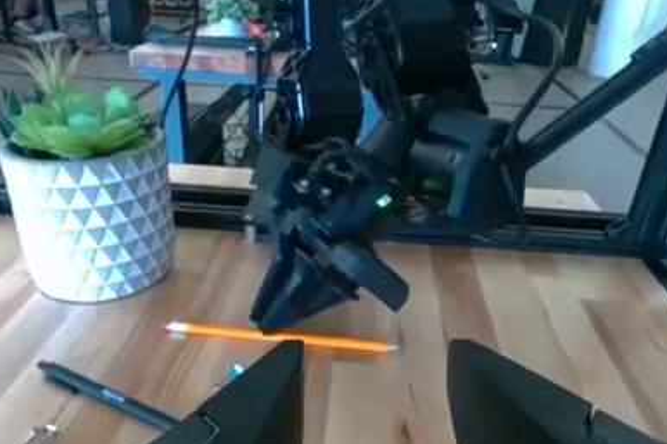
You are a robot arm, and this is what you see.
Gripper's trailing side when heading for the potted green plant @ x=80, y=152, camera view: left or right? Answer: Right.
Which direction, right or left, do you sweep the potted green plant to get it farther from the gripper, as the camera sees it? Answer: Left.
